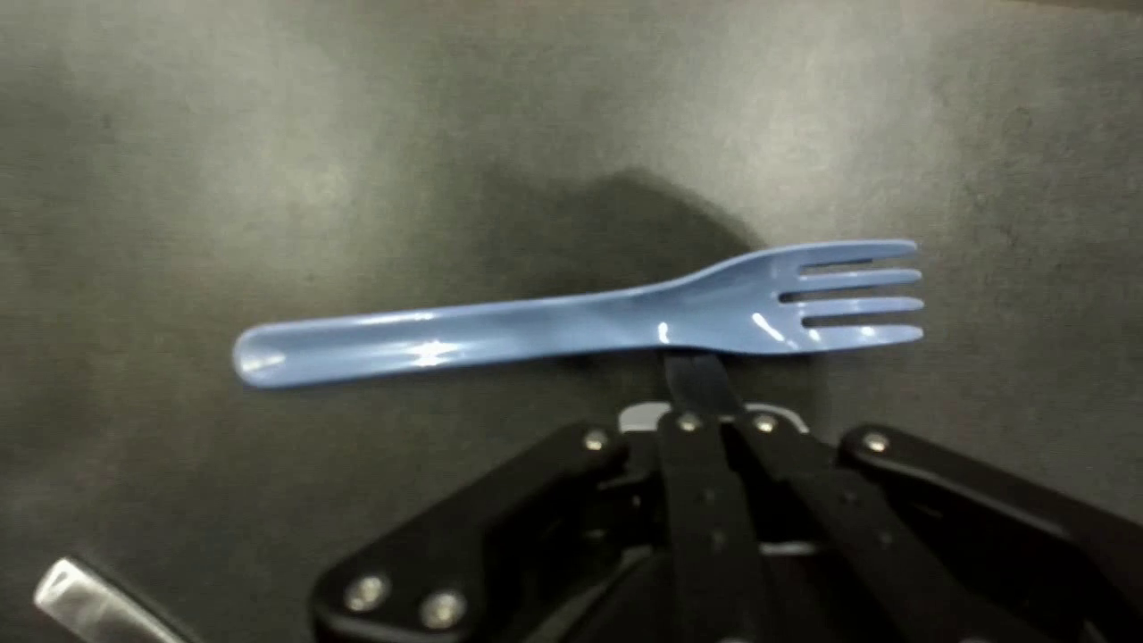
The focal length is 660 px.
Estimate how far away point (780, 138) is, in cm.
16.7
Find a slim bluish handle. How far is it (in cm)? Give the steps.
Location: (291, 354)
Opposite edges: (234, 359), (649, 318)
Size in the image = √((649 − 234)² + (359 − 318)²) = 417 px
True size ≈ 11.5 cm
Depth = focal length × true size / size in the image = 660 × 11.5 / 417 = 18.2 cm
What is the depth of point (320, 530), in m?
0.187
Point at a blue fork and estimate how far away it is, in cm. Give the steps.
Location: (720, 309)
Opposite edges: (234, 348), (785, 300)
Size in the image = √((785 − 234)² + (348 − 300)²) = 553 px
True size ≈ 14.9 cm
Depth = focal length × true size / size in the image = 660 × 14.9 / 553 = 17.8 cm
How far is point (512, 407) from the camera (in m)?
0.180
